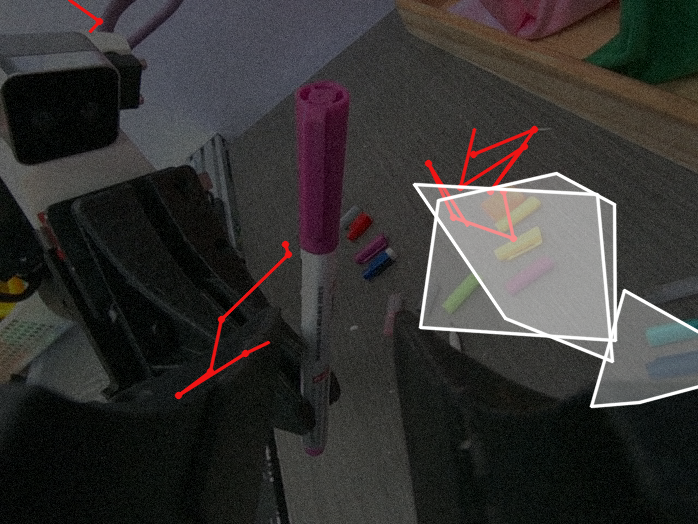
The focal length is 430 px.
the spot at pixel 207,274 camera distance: 17.9 centimetres
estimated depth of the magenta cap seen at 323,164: 10.1 centimetres
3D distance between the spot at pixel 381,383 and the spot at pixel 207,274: 24.1 centimetres
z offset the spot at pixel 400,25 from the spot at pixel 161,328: 48.3 centimetres
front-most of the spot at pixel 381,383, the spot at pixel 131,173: the spot at pixel 131,173
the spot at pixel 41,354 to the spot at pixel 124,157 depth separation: 58.8 centimetres
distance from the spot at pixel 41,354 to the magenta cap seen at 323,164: 89.4 centimetres
